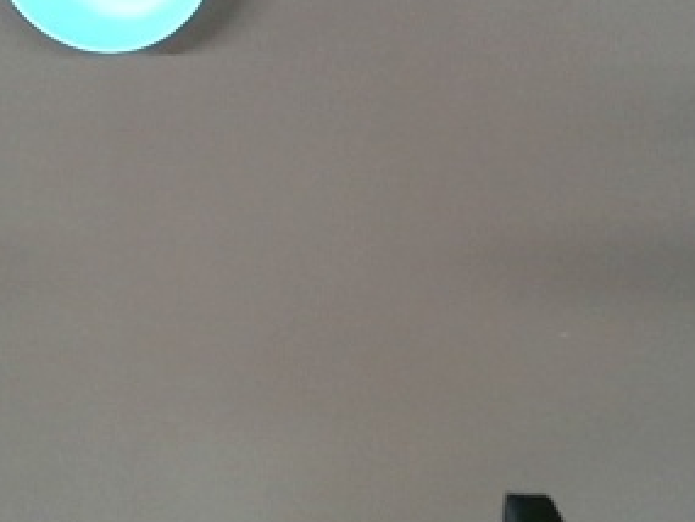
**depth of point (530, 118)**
54.5 centimeters

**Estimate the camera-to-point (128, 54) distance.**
53.3 centimeters

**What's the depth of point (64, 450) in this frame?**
63.2 centimeters

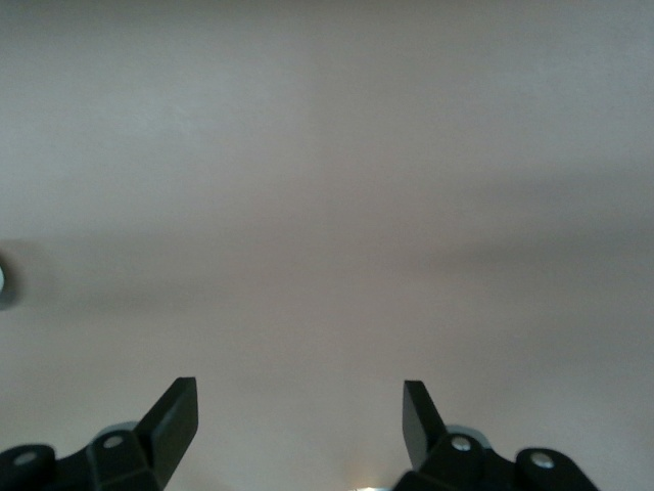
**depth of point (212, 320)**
65.6 centimeters

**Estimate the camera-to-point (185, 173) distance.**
58.8 centimeters

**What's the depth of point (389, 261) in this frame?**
60.2 centimeters

